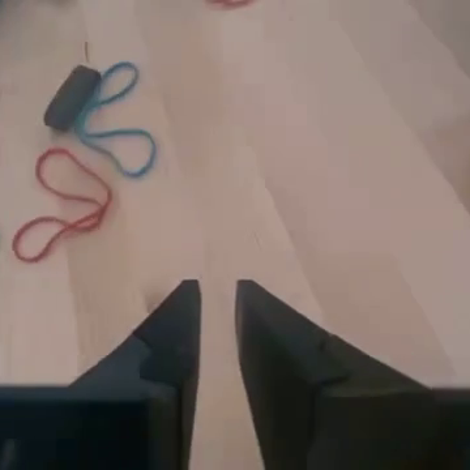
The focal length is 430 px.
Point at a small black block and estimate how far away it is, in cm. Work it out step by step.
Pixel: (75, 92)
Edge pixels: (52, 127), (90, 69)
Size in pixels = sqrt((90 - 52)^2 + (127 - 69)^2) = 69 px
Physical size: about 5.7 cm
Depth = focal length * physical size / size in pixels = 430 * 5.7 / 69 = 35.5 cm
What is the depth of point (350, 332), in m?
0.218
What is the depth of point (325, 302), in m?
0.228
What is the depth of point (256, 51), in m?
0.317
